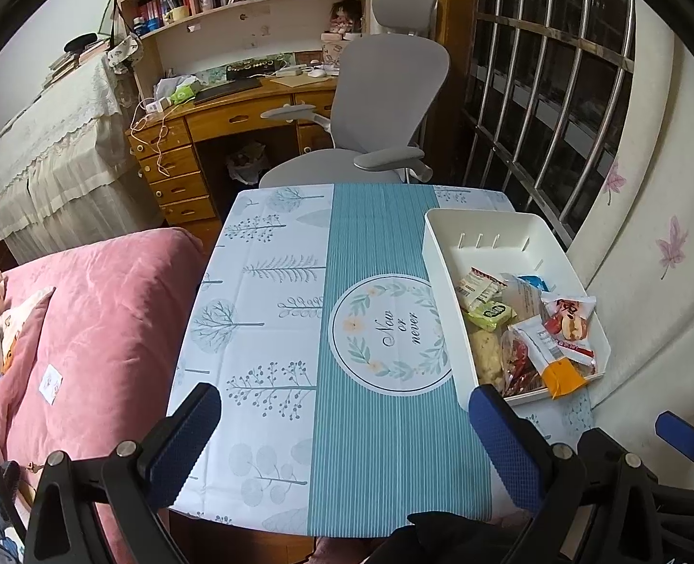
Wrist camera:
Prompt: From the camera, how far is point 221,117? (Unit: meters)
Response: 1.076m

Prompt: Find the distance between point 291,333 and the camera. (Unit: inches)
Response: 17.0in

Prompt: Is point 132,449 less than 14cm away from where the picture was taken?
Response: yes

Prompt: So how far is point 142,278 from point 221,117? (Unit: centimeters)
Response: 81.5cm

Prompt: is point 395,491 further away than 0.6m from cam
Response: no

